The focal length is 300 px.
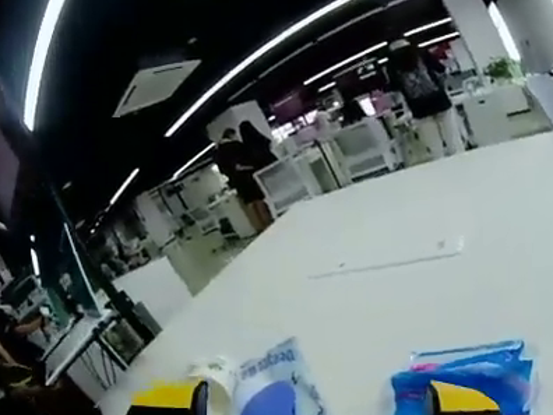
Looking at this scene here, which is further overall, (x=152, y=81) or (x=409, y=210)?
(x=152, y=81)

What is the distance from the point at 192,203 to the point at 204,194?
0.964 ft

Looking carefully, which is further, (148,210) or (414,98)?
(148,210)

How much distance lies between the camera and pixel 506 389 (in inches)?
5.86

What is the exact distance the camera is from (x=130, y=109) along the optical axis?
10.923ft

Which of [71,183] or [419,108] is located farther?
[71,183]

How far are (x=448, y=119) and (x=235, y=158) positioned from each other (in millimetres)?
2478

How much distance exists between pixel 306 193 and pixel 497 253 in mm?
2752

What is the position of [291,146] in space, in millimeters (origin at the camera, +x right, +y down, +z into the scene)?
(174, -789, 3724)

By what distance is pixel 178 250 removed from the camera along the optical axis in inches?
202.80

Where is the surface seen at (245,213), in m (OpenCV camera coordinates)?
(-0.477, 0.079, 4.491)

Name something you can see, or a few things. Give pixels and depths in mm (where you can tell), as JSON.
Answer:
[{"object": "blue tissue pack", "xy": [467, 383]}, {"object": "paper cup", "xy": [217, 383], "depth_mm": 307}, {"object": "tabletop", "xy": [522, 222], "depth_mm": 352}]

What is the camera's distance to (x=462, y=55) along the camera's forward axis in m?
4.038

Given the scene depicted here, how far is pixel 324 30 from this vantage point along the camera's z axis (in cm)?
465.7

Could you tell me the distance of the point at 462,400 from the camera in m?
0.066

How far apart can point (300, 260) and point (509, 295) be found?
0.488 meters

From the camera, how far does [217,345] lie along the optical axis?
0.514 m

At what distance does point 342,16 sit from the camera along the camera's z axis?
4381 mm
